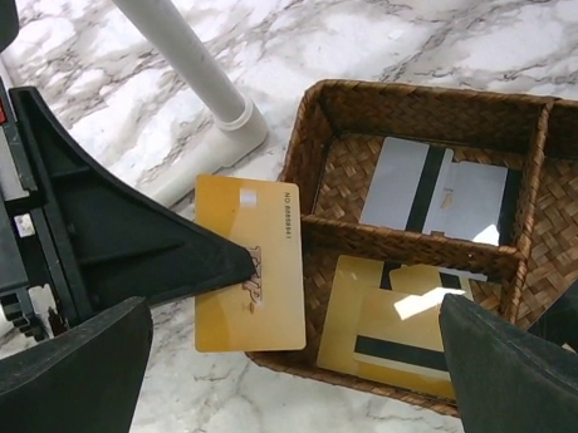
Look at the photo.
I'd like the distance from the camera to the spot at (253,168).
0.422 metres or so.
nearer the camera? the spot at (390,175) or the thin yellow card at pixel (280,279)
The thin yellow card at pixel (280,279), I think.
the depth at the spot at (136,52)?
Its depth is about 0.499 metres.
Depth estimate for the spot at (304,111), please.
It's 0.331 metres away.
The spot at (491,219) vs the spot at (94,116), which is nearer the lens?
It looks like the spot at (491,219) is nearer.
